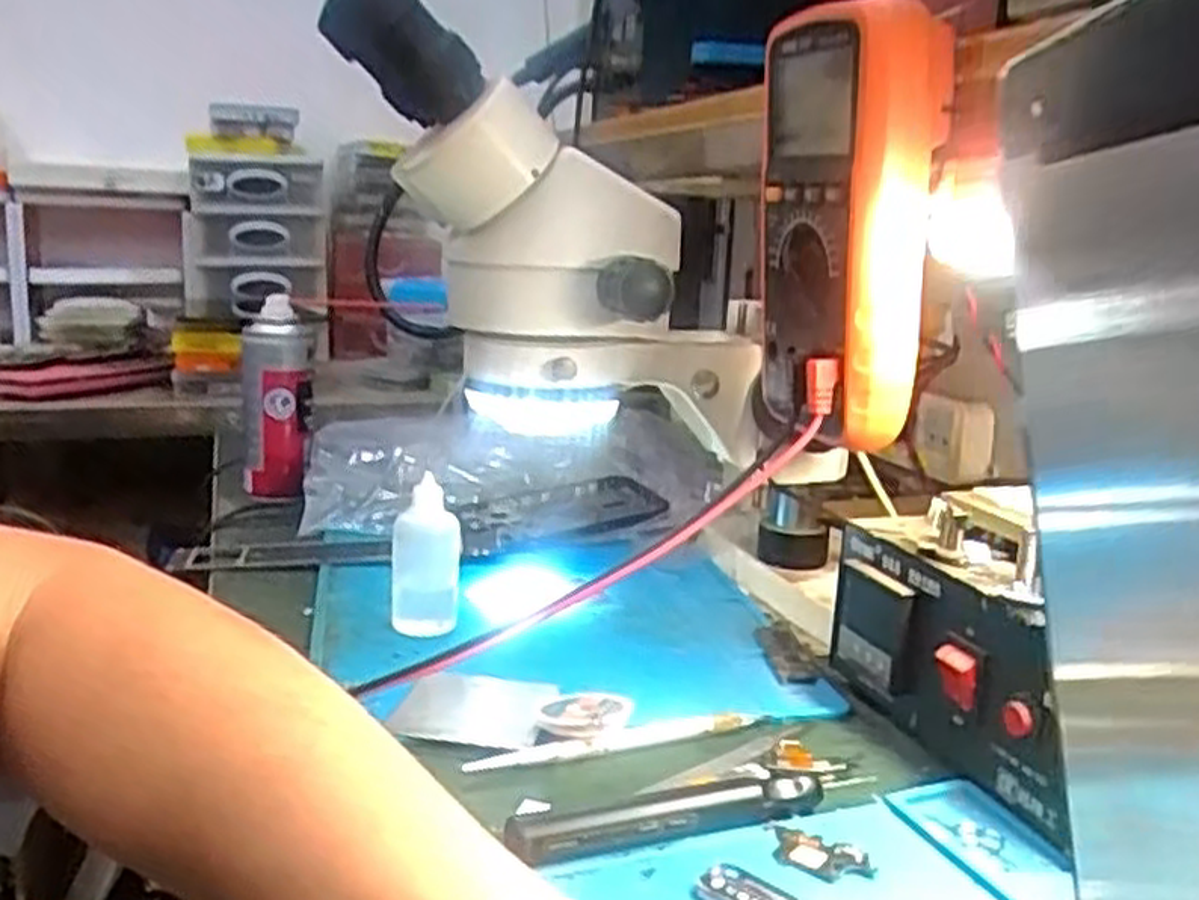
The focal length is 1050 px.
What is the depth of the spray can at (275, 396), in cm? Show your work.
Endpoints: (275, 294), (275, 499)
Physical span ≈ 15.7 cm
Span in the image = 499 − 294 = 205 px
Distance = focal length × physical span ÷ span in the image = 1050 × 15.7 ÷ 205 = 80.4 cm
